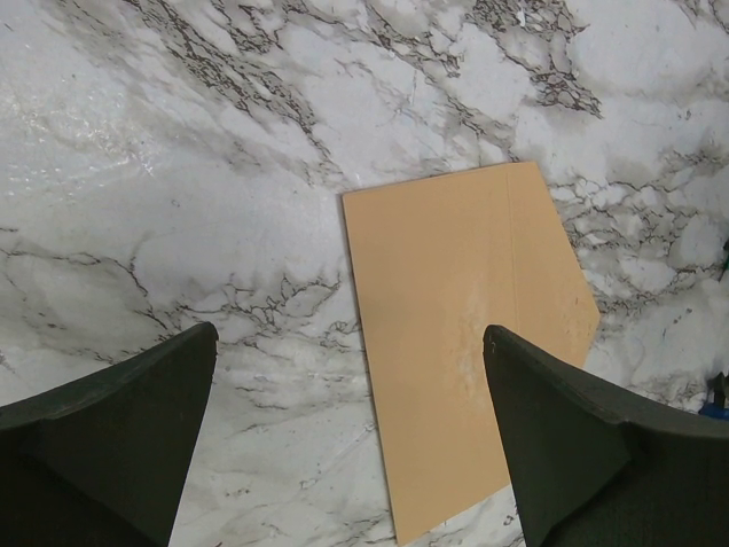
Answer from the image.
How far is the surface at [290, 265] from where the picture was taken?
0.219 meters or so.
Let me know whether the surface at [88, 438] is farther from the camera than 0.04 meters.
Yes.
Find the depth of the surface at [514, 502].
I'd estimate 0.325 meters.
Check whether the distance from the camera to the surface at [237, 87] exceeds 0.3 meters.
No.
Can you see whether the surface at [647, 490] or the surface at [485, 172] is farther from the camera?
It's the surface at [485, 172].
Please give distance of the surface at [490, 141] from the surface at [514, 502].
Looks like 0.256 meters.
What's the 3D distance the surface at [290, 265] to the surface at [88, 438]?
It's about 0.142 meters.
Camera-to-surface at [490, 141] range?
Looks like 0.262 meters.
